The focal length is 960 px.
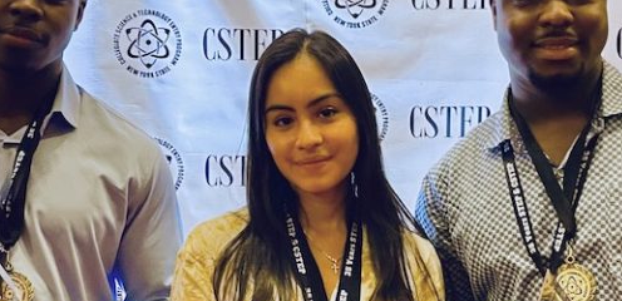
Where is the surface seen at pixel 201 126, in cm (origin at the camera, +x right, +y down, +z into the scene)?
(-35, -8, 306)

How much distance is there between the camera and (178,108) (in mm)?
3061

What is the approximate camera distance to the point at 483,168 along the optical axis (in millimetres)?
1986

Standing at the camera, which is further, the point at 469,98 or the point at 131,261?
the point at 469,98

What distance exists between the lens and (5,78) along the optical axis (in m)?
2.06

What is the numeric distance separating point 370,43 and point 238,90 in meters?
0.44

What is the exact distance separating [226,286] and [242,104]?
52.9 inches

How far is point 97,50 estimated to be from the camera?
10.0ft

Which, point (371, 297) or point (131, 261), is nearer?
point (371, 297)

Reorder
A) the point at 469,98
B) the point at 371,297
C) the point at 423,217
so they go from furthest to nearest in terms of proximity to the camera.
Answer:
the point at 469,98
the point at 423,217
the point at 371,297

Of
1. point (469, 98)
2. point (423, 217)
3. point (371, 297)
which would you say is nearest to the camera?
point (371, 297)

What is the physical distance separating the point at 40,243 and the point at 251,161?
468 mm

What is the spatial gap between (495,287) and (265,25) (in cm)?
143

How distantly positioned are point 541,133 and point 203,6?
142 centimetres

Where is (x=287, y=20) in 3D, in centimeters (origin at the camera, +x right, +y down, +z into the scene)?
(-7, -41, 305)

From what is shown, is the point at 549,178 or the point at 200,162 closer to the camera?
the point at 549,178

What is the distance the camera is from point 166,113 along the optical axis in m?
3.06

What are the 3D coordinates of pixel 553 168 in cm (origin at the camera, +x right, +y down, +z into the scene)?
(48, 4, 190)

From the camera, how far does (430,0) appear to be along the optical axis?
3029mm

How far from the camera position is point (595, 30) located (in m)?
1.88

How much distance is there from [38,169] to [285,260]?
592 mm

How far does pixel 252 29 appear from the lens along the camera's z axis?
3.04 m

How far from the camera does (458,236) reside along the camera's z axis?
1967 millimetres
